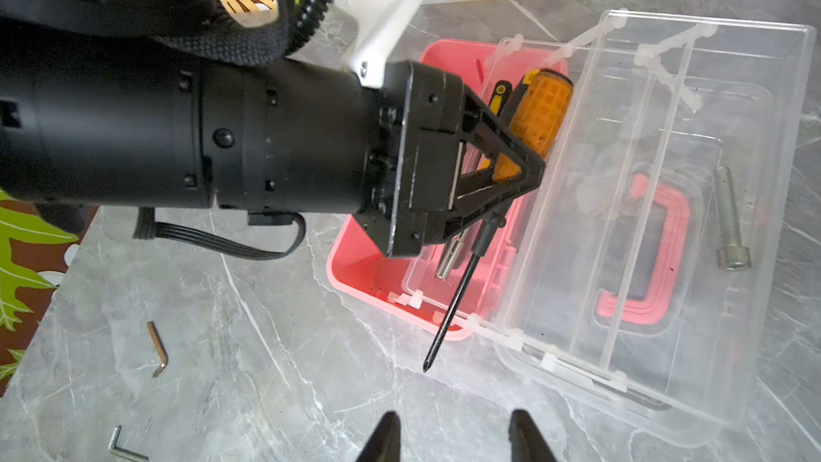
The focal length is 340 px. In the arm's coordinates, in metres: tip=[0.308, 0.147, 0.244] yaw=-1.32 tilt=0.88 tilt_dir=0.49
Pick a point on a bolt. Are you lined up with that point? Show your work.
Bolt: at (731, 254)
Spot straight below the gripper: (520, 396)
Gap right in the picture ≈ 0.135 m
Gap up in the picture ≈ 0.074 m
Picture right, in the arm's axes = (cos(yaw), sin(yaw)) = (cos(-1.32), sin(-1.32)) = (0.248, -0.969)
Picture up, in the arm's axes = (-sin(yaw), cos(yaw)) = (0.969, 0.248)
Move = gap right × picture right + gap up × picture up = 0.135 × (0.248, -0.969) + 0.074 × (0.969, 0.248) = (0.105, -0.112) m
Target = tip + move = (0.308, 0.147) + (0.105, -0.112) = (0.413, 0.035) m
Length of the move = √(0.105² + (-0.112)²) = 0.154 m
Lined up (within 0.02 m)? 0.154 ≥ 0.02, so no
